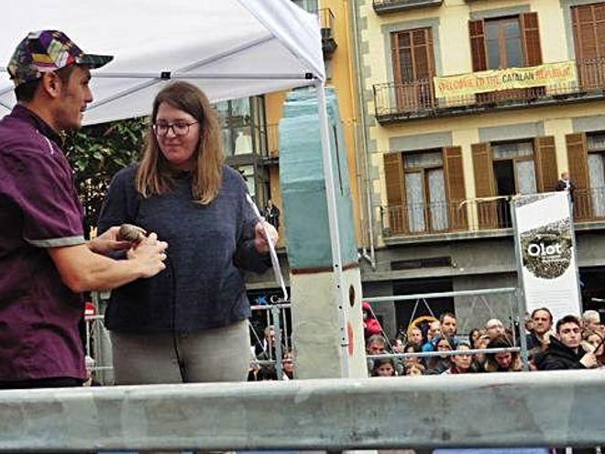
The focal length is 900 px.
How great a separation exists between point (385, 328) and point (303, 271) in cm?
893

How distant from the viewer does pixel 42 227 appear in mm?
2034

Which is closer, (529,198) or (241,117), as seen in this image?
(529,198)

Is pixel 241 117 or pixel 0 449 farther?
pixel 241 117

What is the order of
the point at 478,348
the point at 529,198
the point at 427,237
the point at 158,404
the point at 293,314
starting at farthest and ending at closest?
the point at 427,237 → the point at 529,198 → the point at 478,348 → the point at 293,314 → the point at 158,404

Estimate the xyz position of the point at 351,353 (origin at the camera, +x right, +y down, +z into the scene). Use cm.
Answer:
(25, 64, 459)

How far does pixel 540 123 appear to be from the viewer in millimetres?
22862

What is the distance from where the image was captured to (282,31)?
3871 millimetres

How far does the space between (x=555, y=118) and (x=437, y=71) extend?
3215 millimetres

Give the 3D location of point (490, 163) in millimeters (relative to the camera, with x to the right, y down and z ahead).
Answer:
(4782, -1608, 23076)

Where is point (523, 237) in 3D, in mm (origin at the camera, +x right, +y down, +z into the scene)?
(3710, 169, 15256)

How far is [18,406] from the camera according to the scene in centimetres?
123

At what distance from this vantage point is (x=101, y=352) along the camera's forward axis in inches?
360

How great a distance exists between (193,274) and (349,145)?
2140 cm

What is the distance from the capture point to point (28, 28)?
174 inches

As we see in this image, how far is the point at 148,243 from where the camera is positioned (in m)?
2.42

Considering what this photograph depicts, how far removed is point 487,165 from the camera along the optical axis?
23.0m

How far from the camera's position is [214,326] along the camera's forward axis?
279 centimetres

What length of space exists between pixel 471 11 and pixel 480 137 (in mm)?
3333

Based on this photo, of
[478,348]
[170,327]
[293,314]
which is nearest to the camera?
[170,327]

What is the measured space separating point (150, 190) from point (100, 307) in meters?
15.0

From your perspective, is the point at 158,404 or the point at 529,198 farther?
the point at 529,198

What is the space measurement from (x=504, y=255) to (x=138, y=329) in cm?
2051
